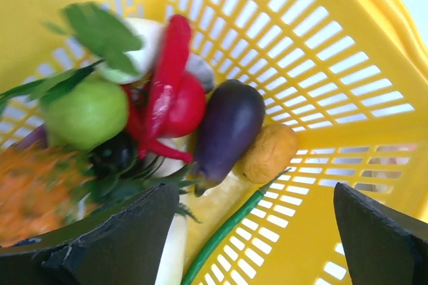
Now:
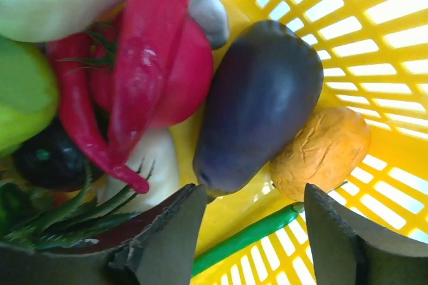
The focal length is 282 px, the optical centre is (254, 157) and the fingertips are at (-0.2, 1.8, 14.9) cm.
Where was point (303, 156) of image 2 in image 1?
[262, 147]
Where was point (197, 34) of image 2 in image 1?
[195, 82]
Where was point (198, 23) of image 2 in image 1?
[196, 77]
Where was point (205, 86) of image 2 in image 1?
[201, 111]
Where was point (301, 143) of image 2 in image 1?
[260, 141]
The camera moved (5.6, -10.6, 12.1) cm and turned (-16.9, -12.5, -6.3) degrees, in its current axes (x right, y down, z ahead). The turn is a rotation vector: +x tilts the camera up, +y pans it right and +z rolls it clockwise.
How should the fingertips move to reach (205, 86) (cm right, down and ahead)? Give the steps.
Same point in image 1: (201, 111)
Lens distortion: small
Without the rotation = (201, 111) rotated by (16.9, 12.5, 6.3) degrees = (272, 17)
Disparity in y = 17 - 86 = -69 px
Pixels from centre = 17 - 157 = -140 px
Depth = (focal length × move down - pixels from centre × move ahead) / disparity = (282 × (-10.6) - (-140) × 12.1) / (-69) = (-2989.2 - (-1694)) / (-69) = -1295.2 / (-69) = 18.8 cm
Right of the camera = (x - centre x) × depth / focal length = (205 - 254) × 18.8 / 282 = -3.3 cm
Down from the camera = (y - centre y) × depth / focal length = (86 - 157) × 18.8 / 282 = -4.7 cm
Offset = (right, down, depth) - fingertips = (-3.3, -4.7, 18.8) - (-0.2, 1.8, 14.9) = (-3.1, -6.5, 3.9) cm
Would closing now pinch that exact spot? no
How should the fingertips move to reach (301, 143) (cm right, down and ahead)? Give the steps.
Same point in image 1: (260, 141)
Lens distortion: small
Without the rotation = (260, 141) rotated by (16.9, 12.5, 6.3) degrees = (332, 56)
Disparity in y = 56 - 143 = -87 px
Pixels from centre = 56 - 157 = -101 px
Depth = (focal length × move down - pixels from centre × move ahead) / disparity = (282 × (-10.6) - (-101) × 12.1) / (-87) = (-2989.2 - (-1222.1)) / (-87) = -1767.1 / (-87) = 20.3 cm
Right of the camera = (x - centre x) × depth / focal length = (301 - 254) × 20.3 / 282 = 3.4 cm
Down from the camera = (y - centre y) × depth / focal length = (143 - 157) × 20.3 / 282 = -1.0 cm
Offset = (right, down, depth) - fingertips = (3.4, -1.0, 20.3) - (-0.2, 1.8, 14.9) = (3.6, -2.8, 5.4) cm
Would closing now pinch that exact spot? no
